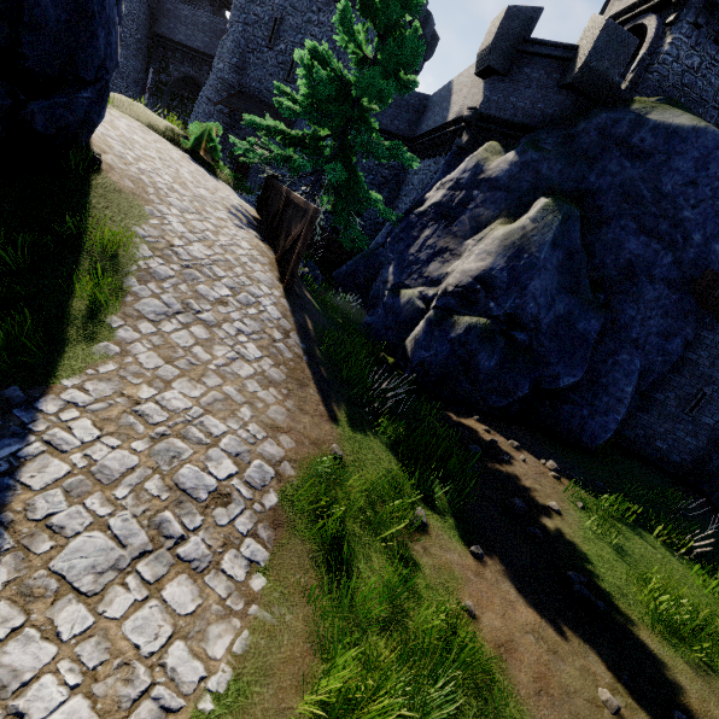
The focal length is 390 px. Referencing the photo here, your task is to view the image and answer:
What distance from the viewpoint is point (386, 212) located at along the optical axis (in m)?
12.6

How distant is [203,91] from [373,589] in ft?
111

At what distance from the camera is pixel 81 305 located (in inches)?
225

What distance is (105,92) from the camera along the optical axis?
6995 mm

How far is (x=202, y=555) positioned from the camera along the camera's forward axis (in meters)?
3.70

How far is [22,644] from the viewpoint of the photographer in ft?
8.83

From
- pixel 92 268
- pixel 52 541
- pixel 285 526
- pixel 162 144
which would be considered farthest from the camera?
pixel 162 144

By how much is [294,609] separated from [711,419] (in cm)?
1401

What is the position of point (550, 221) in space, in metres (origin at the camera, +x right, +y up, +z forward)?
(5.31, 3.84, 10.65)

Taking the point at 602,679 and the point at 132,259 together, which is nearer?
the point at 602,679

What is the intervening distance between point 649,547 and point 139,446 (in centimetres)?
885

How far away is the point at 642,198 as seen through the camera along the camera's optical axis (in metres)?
11.4

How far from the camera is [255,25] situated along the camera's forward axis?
25873 mm

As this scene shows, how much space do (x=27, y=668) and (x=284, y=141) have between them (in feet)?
45.3

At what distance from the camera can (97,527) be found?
138 inches

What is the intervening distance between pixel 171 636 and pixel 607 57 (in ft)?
57.6

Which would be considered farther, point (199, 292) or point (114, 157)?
point (114, 157)

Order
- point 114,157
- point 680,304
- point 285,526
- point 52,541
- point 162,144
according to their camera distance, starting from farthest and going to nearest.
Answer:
1. point 162,144
2. point 680,304
3. point 114,157
4. point 285,526
5. point 52,541

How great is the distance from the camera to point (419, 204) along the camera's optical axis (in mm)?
13904

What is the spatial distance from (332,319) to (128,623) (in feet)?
28.3

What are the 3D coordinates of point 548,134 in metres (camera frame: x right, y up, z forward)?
(6.27, 7.48, 12.72)

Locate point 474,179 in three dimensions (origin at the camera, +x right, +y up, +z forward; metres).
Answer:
(3.86, 6.05, 12.87)
